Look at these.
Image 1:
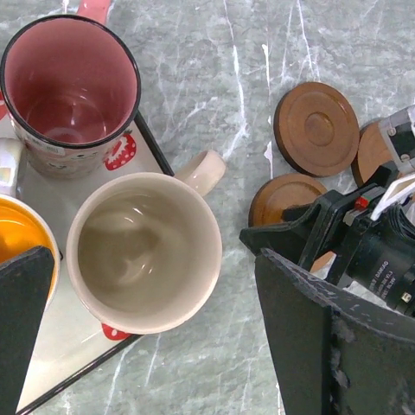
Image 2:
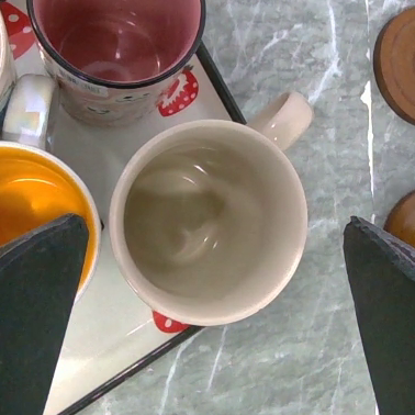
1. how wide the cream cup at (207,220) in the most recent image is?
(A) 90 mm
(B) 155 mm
(A) 90 mm
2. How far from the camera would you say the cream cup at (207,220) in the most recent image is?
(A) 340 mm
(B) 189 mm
(A) 340 mm
